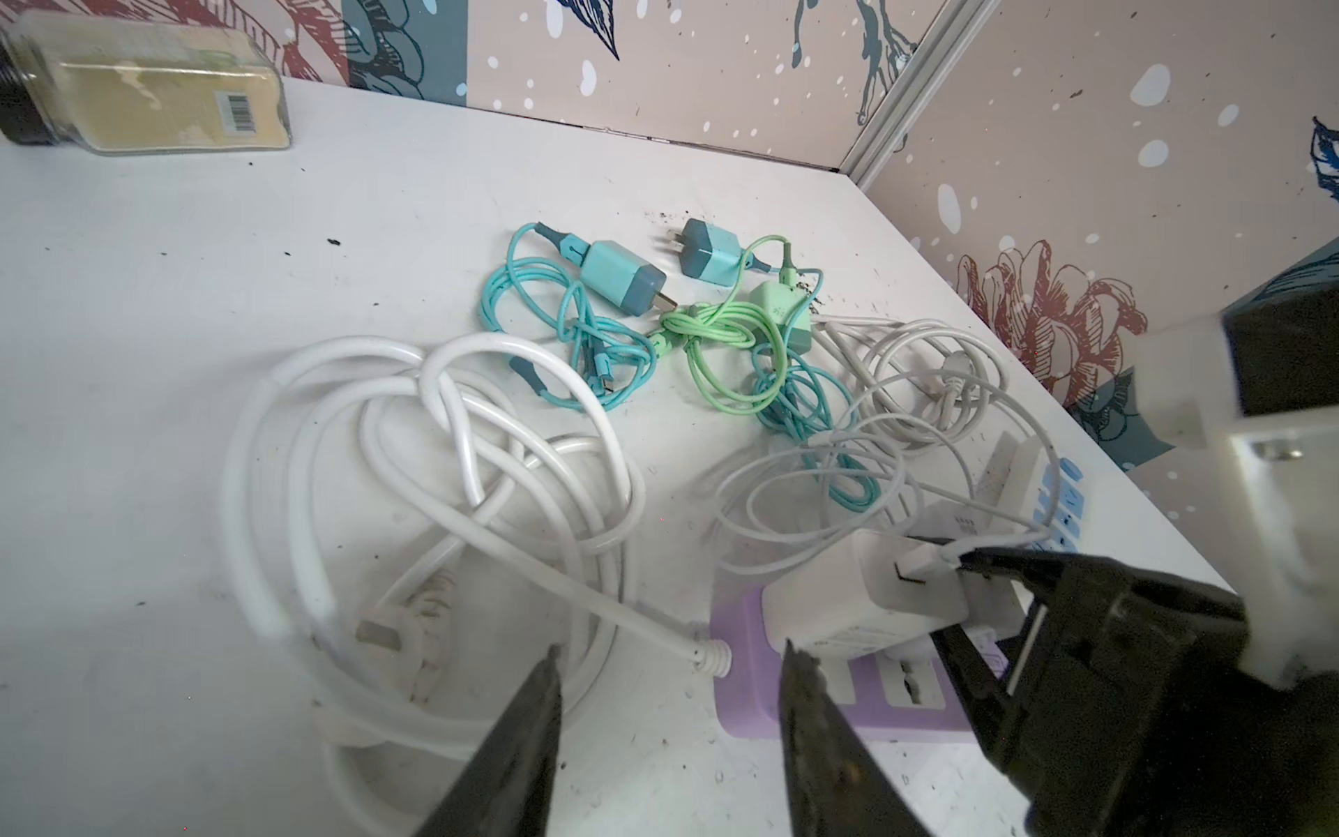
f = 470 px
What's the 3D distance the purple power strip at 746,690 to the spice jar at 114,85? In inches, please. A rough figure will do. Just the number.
14

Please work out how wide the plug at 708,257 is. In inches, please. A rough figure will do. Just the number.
2

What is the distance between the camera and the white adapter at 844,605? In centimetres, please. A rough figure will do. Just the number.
15

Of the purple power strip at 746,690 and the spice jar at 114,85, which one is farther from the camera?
spice jar

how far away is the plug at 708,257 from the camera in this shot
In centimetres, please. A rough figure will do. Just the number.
36

